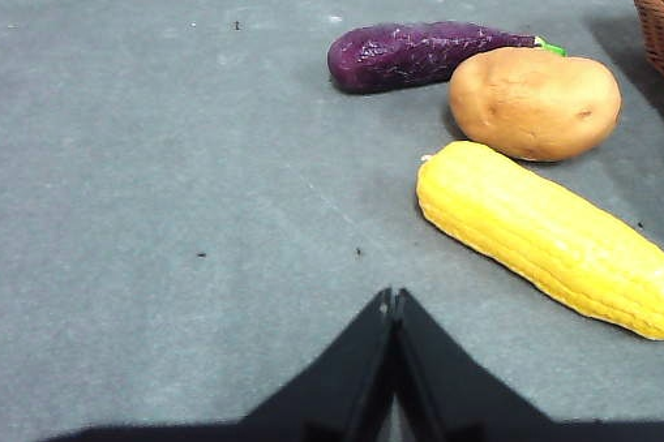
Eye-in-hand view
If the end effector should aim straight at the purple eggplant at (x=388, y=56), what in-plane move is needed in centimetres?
0.3 centimetres left, 1.9 centimetres up

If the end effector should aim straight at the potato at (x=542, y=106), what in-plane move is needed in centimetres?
7.7 centimetres right, 0.4 centimetres up

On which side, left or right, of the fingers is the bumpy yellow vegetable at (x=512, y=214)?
right

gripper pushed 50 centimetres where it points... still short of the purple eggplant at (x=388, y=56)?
no

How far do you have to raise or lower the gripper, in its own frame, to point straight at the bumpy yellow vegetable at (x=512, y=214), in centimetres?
2.7 centimetres down

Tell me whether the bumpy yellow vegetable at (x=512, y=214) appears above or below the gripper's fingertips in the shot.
above

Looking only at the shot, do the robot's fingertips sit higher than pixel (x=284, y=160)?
no

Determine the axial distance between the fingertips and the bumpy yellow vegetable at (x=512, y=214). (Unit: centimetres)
11.9 centimetres

